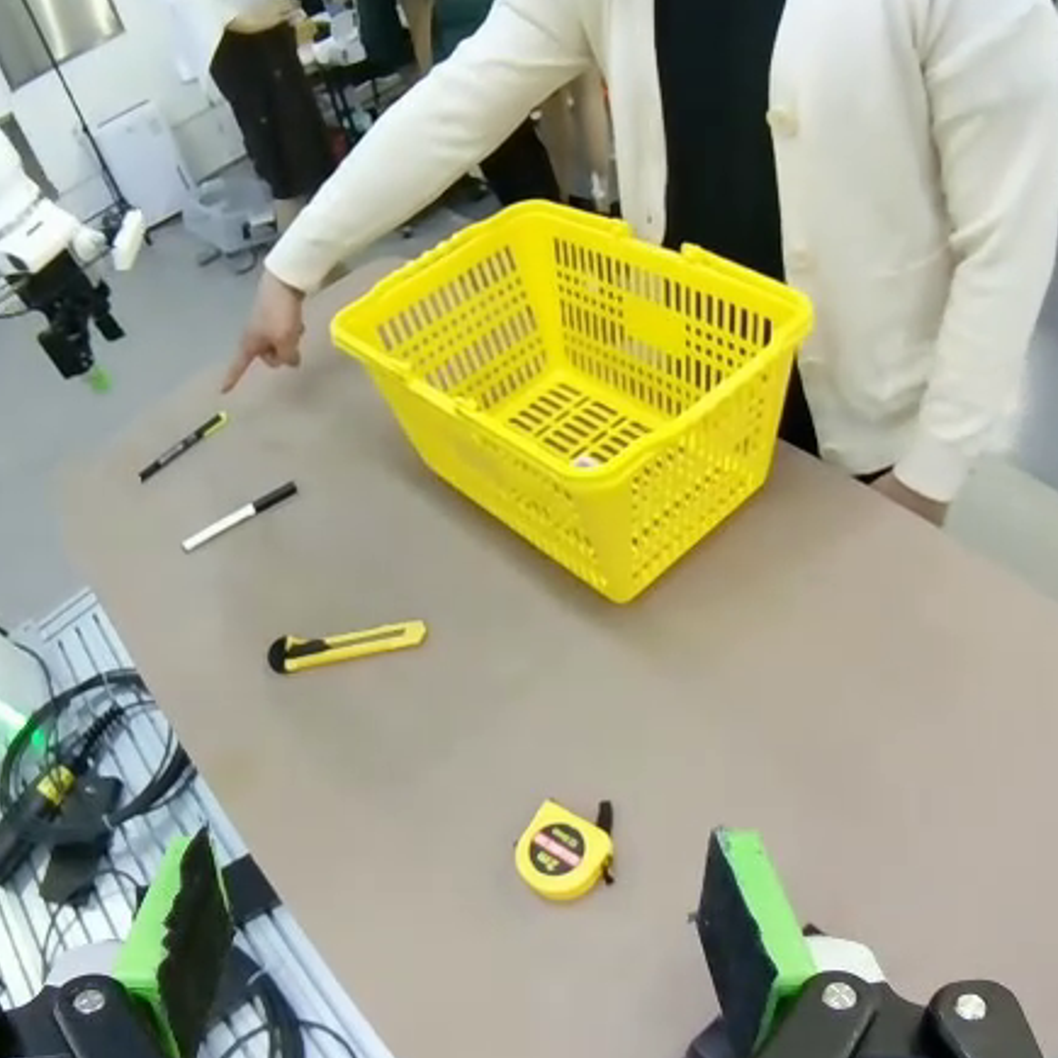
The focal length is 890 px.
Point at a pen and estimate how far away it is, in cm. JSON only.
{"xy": [181, 448], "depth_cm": 103.6}
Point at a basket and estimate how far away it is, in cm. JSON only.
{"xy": [575, 383], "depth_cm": 90.1}
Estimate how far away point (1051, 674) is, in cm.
56.4
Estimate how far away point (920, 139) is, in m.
0.557
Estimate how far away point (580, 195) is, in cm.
256.3
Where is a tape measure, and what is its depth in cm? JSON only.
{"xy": [565, 854], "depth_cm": 57.1}
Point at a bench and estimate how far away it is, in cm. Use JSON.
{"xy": [842, 701], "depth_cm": 60.7}
